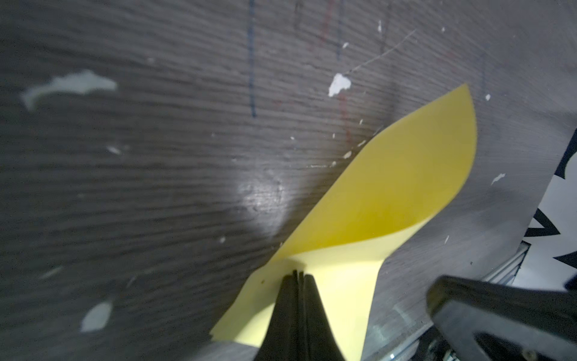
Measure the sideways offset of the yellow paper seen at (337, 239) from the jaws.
2.1cm to the right

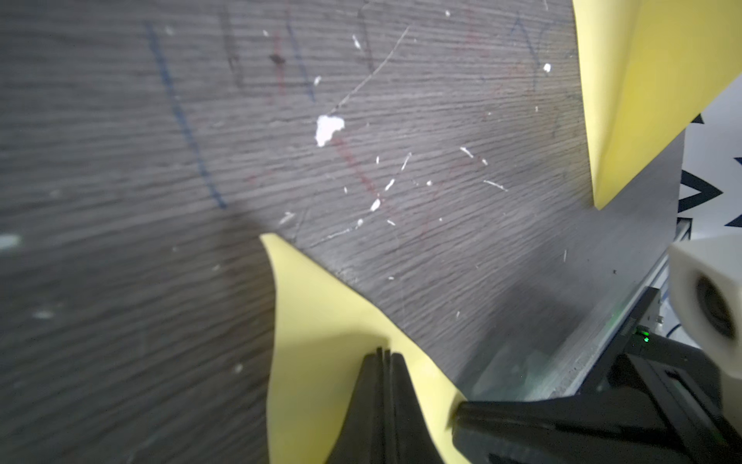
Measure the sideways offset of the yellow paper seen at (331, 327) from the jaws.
1.4cm to the left

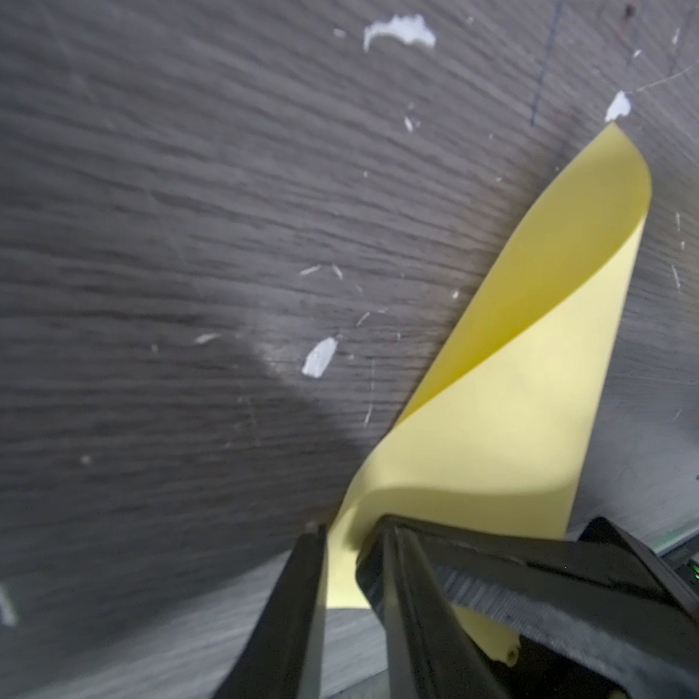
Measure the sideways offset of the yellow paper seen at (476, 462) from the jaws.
3.6cm to the right

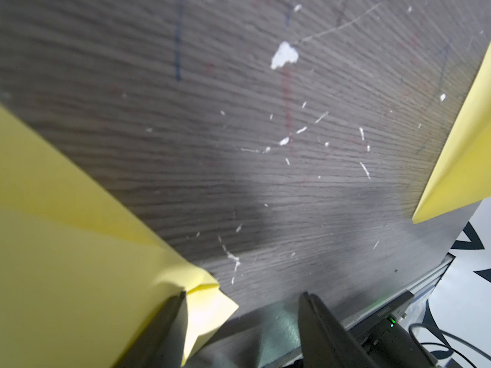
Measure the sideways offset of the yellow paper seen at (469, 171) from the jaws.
20.0cm to the right

